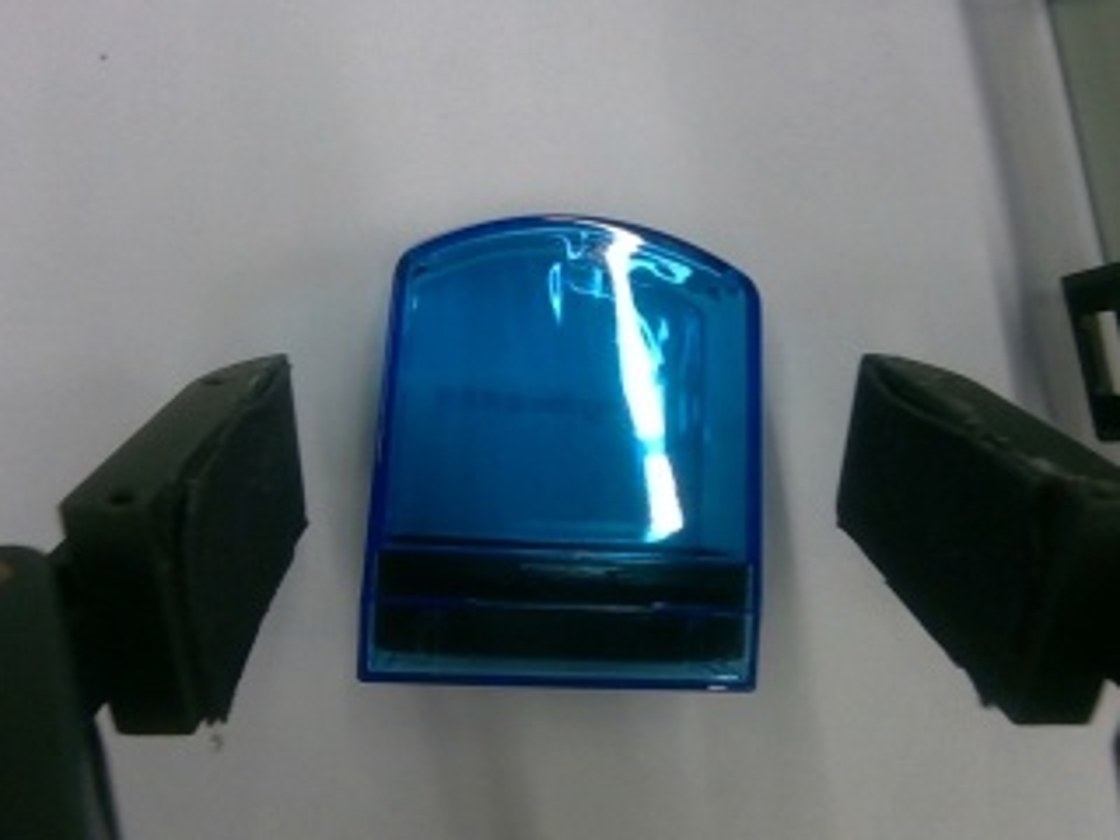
* **the small translucent blue case camera depth:** 0.096 m
* **width across the small translucent blue case:** 0.049 m
